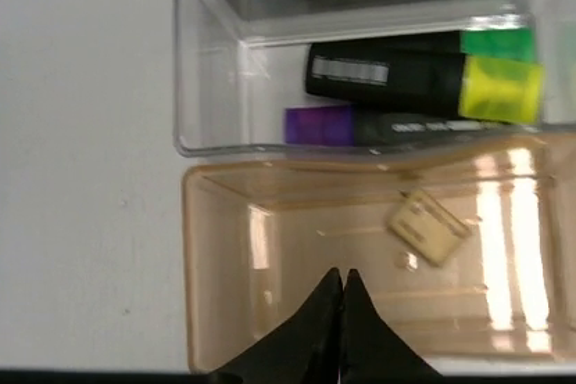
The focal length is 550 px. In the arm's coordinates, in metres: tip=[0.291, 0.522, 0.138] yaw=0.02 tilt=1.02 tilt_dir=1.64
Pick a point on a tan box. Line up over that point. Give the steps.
Tan box: at (268, 255)
Going straight down, the gripper lands at: (370, 288)
Error right in the picture ~ -0.050 m
Error up in the picture ~ 0.016 m
Picture right, in the arm's axes = (cos(yaw), sin(yaw)) = (cos(0.02), sin(0.02)) = (1.000, 0.020)
Picture up, in the arm's axes = (-sin(yaw), cos(yaw)) = (-0.020, 1.000)
Move = error right * picture right + error up * picture up = -0.050 * (1.000, 0.020) + 0.016 * (-0.020, 1.000) = (-0.050, 0.015) m
Target = tip + move = (0.291, 0.522) + (-0.050, 0.015) = (0.241, 0.537) m
Length of the move = sqrt((-0.050)**2 + 0.015**2) = 0.052 m
Already lined up (within 0.02 m)? 0.052 >= 0.02, so no
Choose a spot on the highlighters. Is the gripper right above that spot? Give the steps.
Highlighters: at (421, 82)
Going straight down, the gripper lands at: (370, 288)
Error right in the picture ~ 0.024 m
Error up in the picture ~ 0.090 m
Picture right, in the arm's axes = (cos(yaw), sin(yaw)) = (cos(0.02), sin(0.02)) = (1.000, 0.020)
Picture up, in the arm's axes = (-sin(yaw), cos(yaw)) = (-0.020, 1.000)
Move = error right * picture right + error up * picture up = 0.024 * (1.000, 0.020) + 0.090 * (-0.020, 1.000) = (0.022, 0.090) m
Target = tip + move = (0.291, 0.522) + (0.022, 0.090) = (0.313, 0.612) m
Length of the move = sqrt(0.022**2 + 0.090**2) = 0.093 m
Lined up (within 0.02 m)? 0.093 >= 0.02, so no
